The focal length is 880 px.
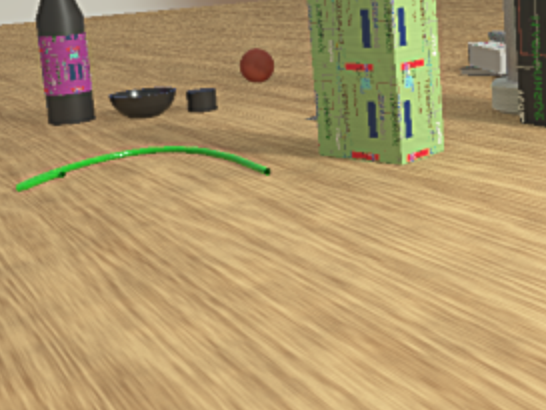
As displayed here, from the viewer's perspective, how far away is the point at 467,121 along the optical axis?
3.075 feet

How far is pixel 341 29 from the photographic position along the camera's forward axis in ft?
2.54

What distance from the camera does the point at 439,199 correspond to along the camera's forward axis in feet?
2.12

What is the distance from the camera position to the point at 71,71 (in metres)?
1.15

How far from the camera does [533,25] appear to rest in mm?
846

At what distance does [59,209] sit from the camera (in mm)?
729

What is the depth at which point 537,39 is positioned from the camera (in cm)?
84.5

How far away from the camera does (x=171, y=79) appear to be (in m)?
1.60
